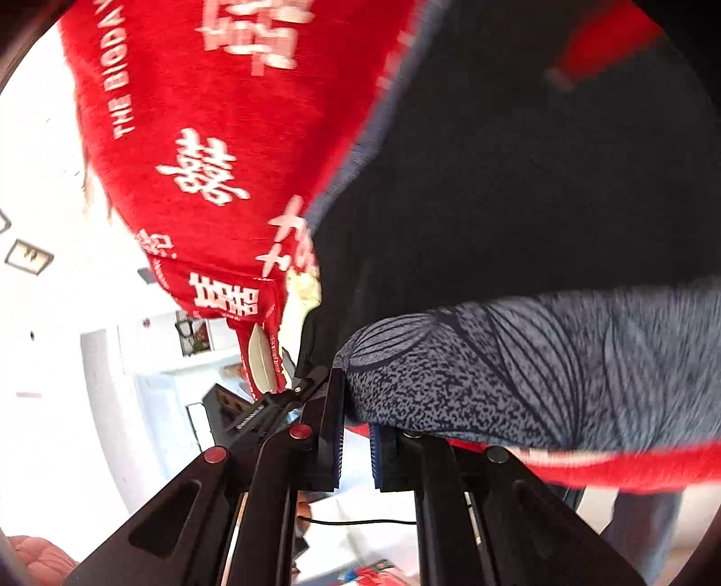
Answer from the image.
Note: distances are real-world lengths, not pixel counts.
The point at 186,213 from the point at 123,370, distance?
About 309.3 cm
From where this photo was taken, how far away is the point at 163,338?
About 263.7 cm
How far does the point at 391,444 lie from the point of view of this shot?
About 7.6 cm
